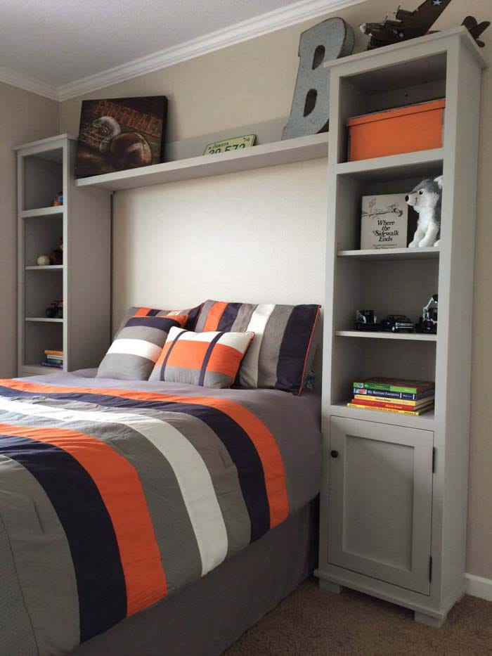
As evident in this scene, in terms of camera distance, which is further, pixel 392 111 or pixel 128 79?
pixel 128 79

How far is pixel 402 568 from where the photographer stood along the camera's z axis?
6.66 feet

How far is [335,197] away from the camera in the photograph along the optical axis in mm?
2164

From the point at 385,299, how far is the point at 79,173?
6.34 feet

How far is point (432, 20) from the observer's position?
1.94 metres

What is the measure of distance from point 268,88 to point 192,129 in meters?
0.50

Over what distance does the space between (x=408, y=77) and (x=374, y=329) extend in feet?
3.25

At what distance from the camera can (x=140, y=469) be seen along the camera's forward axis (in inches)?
57.2

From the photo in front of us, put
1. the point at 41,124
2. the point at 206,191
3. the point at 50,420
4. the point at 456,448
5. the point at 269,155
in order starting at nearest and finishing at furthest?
the point at 50,420
the point at 456,448
the point at 269,155
the point at 206,191
the point at 41,124

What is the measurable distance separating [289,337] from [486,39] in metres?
1.39

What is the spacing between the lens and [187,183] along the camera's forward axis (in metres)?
3.13

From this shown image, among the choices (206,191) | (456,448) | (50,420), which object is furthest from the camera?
(206,191)

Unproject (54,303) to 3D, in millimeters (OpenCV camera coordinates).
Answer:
(-1243, -160, 3652)

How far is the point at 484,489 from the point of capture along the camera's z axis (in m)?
2.19

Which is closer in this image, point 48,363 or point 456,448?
point 456,448

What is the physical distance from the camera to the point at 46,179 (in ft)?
12.0

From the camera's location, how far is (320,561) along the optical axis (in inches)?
87.3

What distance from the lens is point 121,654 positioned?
1.42m

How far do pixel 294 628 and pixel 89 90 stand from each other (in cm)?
324

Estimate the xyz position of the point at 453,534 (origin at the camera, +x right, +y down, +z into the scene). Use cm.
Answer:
(77, 77, 208)

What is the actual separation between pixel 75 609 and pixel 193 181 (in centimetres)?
239

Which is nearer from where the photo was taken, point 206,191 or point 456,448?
point 456,448

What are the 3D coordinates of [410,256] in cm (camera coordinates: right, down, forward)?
(63, -28, 216)
